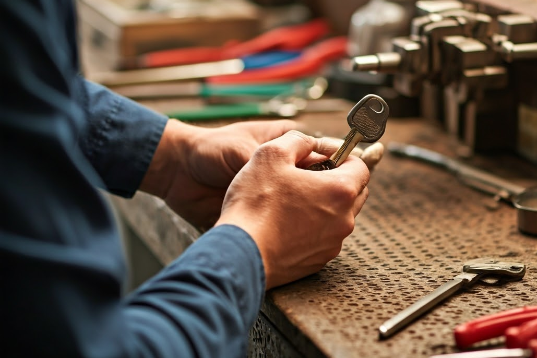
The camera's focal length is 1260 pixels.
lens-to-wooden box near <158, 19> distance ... 1.4 metres
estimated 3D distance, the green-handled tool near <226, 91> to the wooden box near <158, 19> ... 0.2 metres
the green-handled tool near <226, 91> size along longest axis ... 0.2 metres
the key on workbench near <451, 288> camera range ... 0.8 metres
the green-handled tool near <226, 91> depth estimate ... 1.3 metres
